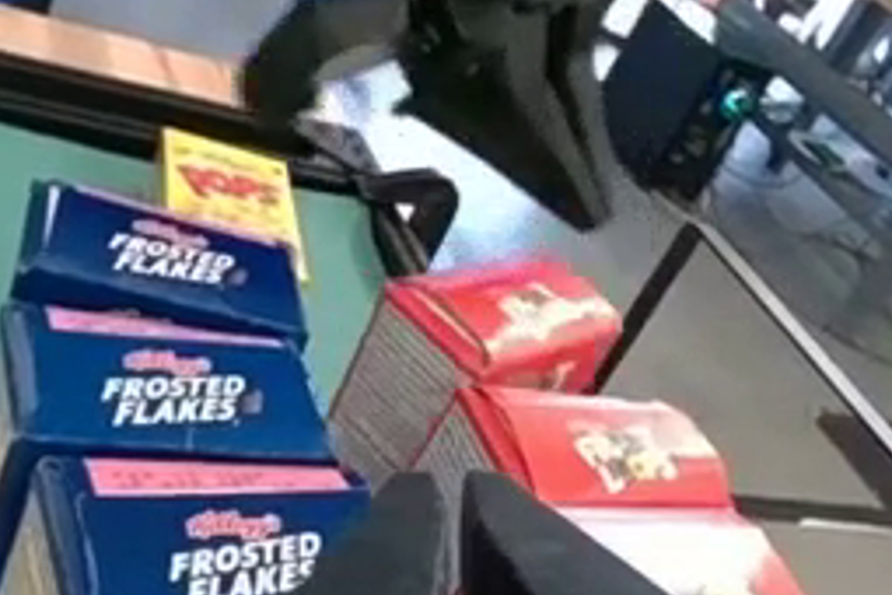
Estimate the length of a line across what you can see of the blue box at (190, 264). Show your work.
Physical size ≈ 6.9 cm
Edge pixels: (23, 239), (296, 280)
Size in the image = √((296 - 23)² + (280 - 239)²) = 276 px
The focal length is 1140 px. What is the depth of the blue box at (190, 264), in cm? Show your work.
Distance = focal length × physical size / size in the image = 1140 × 6.9 / 276 = 28.5 cm
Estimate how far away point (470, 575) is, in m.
0.093
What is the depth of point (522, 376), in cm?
32.3
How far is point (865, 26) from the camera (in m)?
3.458
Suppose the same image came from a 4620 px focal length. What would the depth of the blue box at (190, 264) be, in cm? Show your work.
Distance = focal length × physical size / size in the image = 4620 × 6.9 / 276 = 115.5 cm
